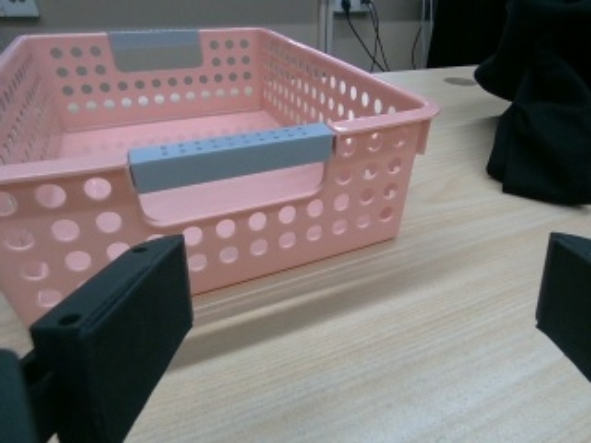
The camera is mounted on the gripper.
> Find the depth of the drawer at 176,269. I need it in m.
I don't see the drawer anywhere in the frame.
> Compare the depth of the point at 473,148 and the basket at 191,157; which is closer to the camera?
the basket at 191,157
> what depth is the point at 398,264 at
I need it in m.
0.222 metres
